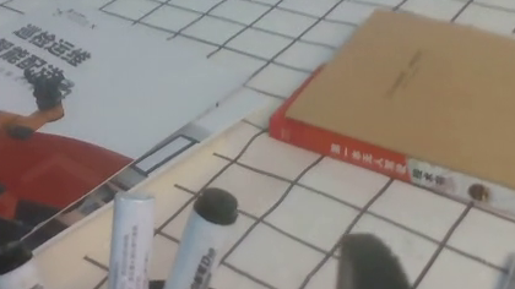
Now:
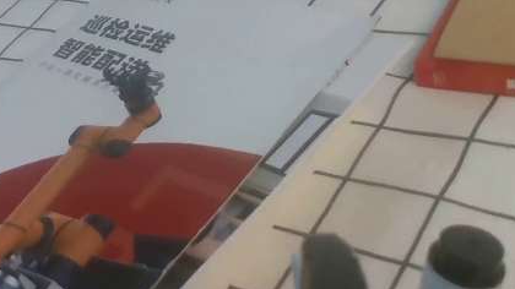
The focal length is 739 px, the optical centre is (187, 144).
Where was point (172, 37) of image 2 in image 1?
[88, 56]
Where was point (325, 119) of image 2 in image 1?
[188, 142]
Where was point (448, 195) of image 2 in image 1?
[266, 219]
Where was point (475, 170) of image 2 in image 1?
[291, 204]
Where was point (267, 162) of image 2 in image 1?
[137, 165]
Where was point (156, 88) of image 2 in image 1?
[65, 93]
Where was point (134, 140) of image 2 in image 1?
[37, 129]
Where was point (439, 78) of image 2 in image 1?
[285, 134]
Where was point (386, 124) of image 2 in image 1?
[239, 160]
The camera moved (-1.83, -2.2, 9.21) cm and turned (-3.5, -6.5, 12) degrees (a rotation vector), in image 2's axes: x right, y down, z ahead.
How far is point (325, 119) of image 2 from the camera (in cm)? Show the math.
In image 1: (188, 142)
Lens distortion: small
Without the rotation = (188, 142) rotated by (3.5, 6.5, -12) degrees = (267, 88)
Parallax in x = 267 - 325 = -58 px
Pixels from centre = 267 - 187 = 80 px
Depth = (focal length · move right - pixels from centre · move ahead) / parallax = (739 · (-1.83) - 80 · 9.21) / (-58) = (-1352.37 - 736.8) / (-58) = -2089.17 / (-58) = 36.0 cm
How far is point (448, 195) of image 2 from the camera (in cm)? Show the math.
In image 1: (266, 219)
Lens distortion: small
Without the rotation = (266, 219) rotated by (3.5, 6.5, -12) degrees = (361, 148)
Parallax in x = 361 - 448 = -87 px
Pixels from centre = 361 - 187 = 174 px
Depth = (focal length · move right - pixels from centre · move ahead) / parallax = (739 · (-1.83) - 174 · 9.21) / (-87) = (-1352.37 - 1602.54) / (-87) = -2954.91 / (-87) = 34.0 cm
